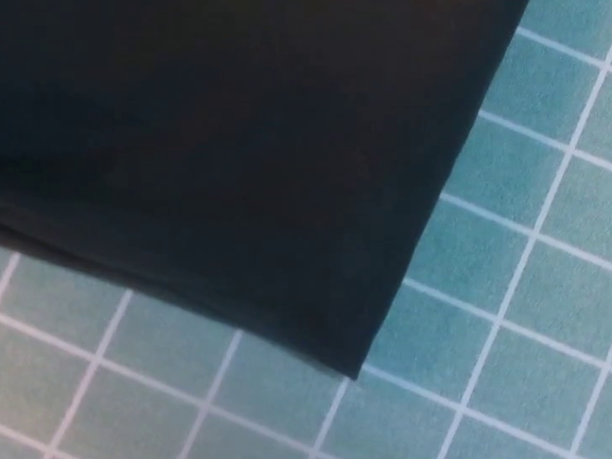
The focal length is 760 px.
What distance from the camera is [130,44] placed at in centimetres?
33.0

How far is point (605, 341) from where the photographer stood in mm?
298

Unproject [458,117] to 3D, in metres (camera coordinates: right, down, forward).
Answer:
(0.063, -0.047, 0.315)

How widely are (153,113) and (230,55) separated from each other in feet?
0.129

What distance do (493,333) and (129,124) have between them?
0.171 m

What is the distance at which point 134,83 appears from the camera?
32.8 cm

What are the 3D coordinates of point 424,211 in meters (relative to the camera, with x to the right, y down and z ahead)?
(0.049, -0.008, 0.312)

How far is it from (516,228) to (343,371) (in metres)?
0.093

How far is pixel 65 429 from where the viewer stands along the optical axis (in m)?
0.318

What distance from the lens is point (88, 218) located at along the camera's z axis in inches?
12.78

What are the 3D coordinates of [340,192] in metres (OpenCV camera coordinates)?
(0.014, -0.015, 0.313)

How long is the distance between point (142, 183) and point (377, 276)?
0.336 ft

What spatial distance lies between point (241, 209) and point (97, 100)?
0.074 metres

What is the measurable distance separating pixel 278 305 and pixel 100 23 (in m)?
0.137

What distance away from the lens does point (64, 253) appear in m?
0.326

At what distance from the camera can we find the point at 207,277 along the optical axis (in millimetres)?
317

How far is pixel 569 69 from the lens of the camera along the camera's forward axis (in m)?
0.316

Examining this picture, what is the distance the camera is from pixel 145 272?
320mm
